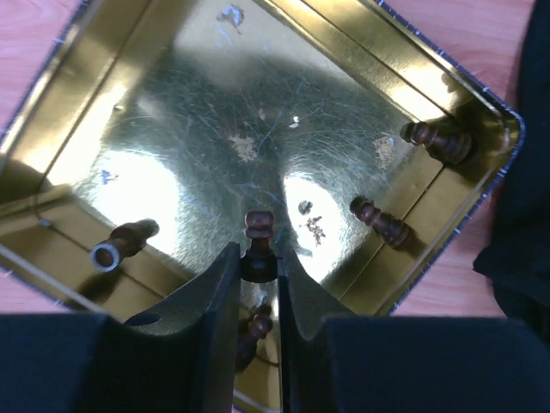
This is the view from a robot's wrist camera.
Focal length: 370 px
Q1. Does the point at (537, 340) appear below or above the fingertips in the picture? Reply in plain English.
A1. The point at (537, 340) appears below the fingertips in the picture.

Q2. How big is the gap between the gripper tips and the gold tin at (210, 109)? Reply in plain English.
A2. Straight-line range from the fingertips to the gold tin at (210, 109): 8.3cm.

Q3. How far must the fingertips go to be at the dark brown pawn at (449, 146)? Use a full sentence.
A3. The dark brown pawn at (449, 146) sits 10.8cm from the gripper's fingertips.

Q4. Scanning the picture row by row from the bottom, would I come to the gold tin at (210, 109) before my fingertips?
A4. No.

